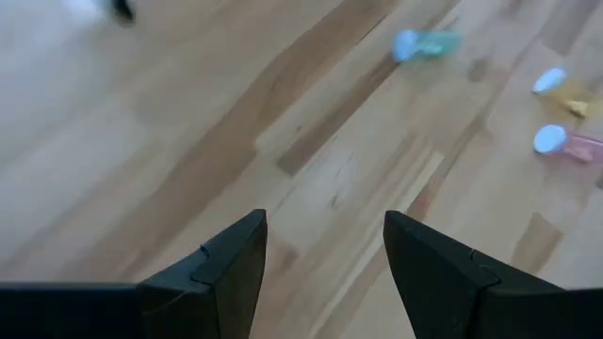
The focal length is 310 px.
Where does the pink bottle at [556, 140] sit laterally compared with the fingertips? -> 22.1 centimetres to the right.
